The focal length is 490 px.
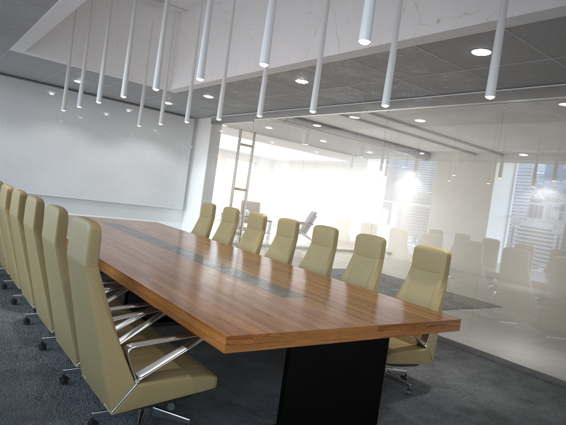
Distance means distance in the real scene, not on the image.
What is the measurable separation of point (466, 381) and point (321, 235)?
7.83 ft

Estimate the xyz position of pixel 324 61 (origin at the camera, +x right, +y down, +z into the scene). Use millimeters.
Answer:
(533, -1930, 6258)

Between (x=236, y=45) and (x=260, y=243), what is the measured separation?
10.4 feet

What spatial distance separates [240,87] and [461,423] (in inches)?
252

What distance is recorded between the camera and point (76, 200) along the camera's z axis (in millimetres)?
11949

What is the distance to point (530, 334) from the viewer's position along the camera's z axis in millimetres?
5918

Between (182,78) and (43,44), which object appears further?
(182,78)

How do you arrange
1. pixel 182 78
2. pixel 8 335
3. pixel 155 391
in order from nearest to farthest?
pixel 155 391
pixel 8 335
pixel 182 78

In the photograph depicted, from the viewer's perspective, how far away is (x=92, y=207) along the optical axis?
40.0 ft

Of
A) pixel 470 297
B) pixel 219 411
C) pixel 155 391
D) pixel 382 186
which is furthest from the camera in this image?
pixel 382 186

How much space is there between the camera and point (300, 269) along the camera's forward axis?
5688 mm

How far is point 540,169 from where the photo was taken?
19.7ft

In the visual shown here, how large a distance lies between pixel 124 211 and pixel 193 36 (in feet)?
17.8

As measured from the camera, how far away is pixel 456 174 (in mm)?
6917

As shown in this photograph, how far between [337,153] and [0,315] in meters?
5.83

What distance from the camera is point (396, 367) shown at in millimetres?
5451

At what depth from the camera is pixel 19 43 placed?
25.0 feet

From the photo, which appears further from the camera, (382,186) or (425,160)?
(382,186)

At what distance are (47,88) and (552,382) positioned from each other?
1112 centimetres

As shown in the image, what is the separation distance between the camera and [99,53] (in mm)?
8855

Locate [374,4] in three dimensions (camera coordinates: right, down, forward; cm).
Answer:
(51, -116, 274)

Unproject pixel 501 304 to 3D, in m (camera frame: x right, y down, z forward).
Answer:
(2.78, 1.17, 6.24)
